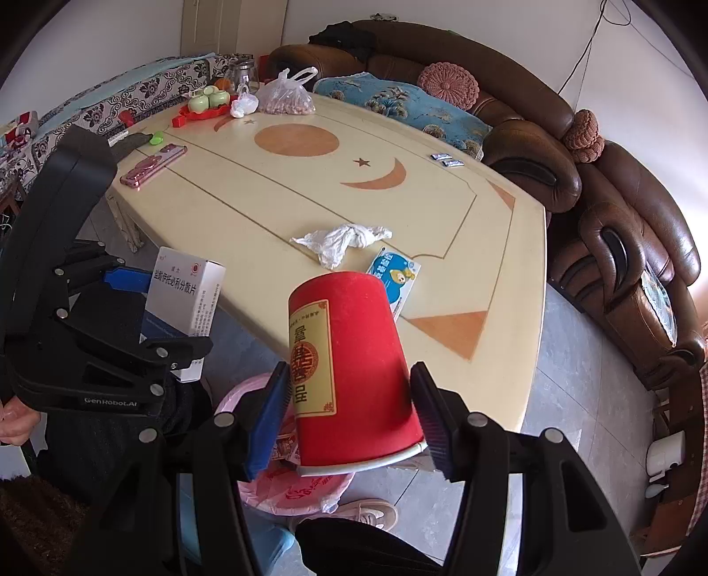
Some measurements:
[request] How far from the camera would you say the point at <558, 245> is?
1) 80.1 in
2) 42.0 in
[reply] 2
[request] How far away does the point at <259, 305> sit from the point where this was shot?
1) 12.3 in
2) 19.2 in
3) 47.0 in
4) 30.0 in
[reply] 1
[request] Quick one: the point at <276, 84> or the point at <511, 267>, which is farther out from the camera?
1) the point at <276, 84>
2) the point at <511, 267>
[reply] 1
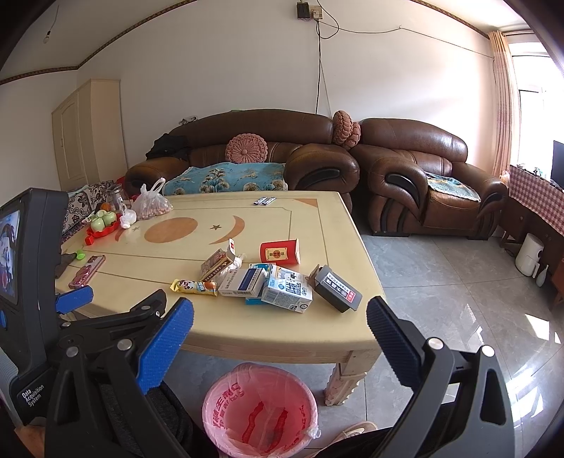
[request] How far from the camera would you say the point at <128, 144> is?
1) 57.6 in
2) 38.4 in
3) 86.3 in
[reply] 3
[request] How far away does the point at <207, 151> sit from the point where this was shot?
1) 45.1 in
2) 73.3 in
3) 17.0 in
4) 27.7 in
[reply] 2
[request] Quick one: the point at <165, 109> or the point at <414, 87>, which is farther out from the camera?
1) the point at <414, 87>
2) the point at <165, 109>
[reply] 2
